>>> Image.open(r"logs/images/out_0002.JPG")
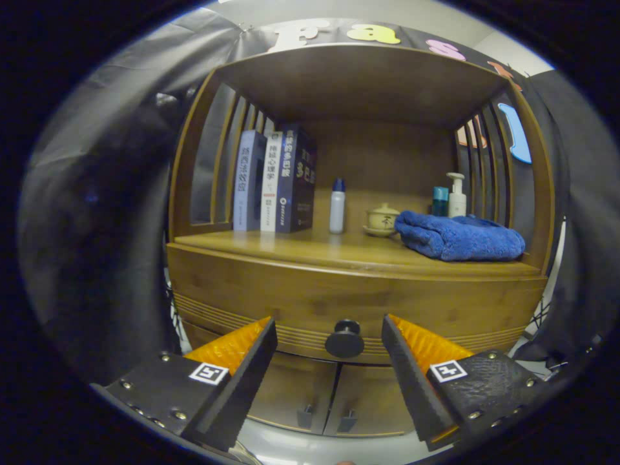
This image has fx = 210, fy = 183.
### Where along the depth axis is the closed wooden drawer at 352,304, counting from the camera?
I'd estimate 20.3cm.

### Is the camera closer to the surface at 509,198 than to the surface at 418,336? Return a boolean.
False

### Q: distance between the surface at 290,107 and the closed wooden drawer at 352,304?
They're about 55.9cm apart.

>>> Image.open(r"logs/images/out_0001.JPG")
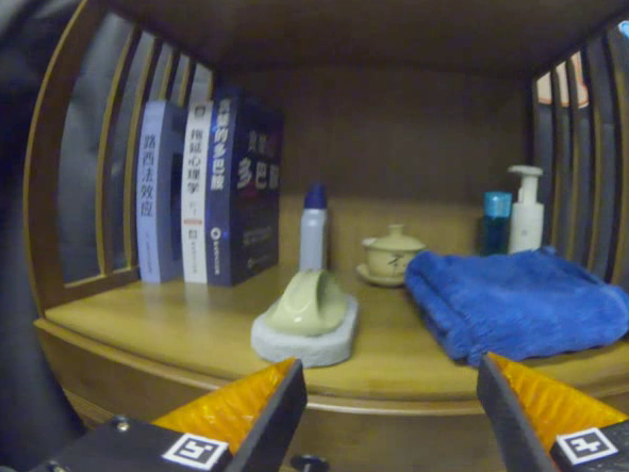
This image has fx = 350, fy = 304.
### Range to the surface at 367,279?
I'd estimate 43.5cm.

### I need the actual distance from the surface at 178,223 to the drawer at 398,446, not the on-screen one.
Approximately 37.7cm.

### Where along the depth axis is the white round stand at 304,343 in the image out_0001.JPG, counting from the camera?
Close to 22.7cm.

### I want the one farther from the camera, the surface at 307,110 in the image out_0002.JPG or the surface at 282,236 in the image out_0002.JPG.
The surface at 307,110 in the image out_0002.JPG sits farther back.

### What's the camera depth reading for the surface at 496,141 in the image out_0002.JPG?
25.9cm.

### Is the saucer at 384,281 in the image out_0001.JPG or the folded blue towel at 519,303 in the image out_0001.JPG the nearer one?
Going with the folded blue towel.

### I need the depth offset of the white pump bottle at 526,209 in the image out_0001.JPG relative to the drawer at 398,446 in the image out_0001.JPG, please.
21.2cm more distance.

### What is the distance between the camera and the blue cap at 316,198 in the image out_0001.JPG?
Its depth is about 45.4cm.

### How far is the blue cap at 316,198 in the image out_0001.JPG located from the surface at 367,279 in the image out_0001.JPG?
About 13.7cm.

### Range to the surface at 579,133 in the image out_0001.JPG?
31.0cm or so.

